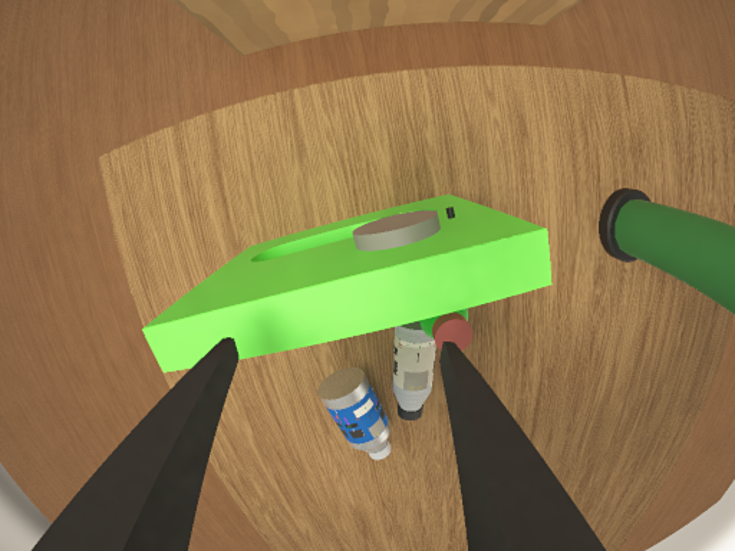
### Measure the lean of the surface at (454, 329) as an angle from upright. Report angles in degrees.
89

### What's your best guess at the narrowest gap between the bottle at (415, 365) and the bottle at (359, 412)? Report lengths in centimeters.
1.3

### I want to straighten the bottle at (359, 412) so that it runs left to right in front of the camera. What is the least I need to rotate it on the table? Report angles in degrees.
68

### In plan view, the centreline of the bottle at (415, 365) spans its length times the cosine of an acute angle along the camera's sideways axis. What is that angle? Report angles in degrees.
90

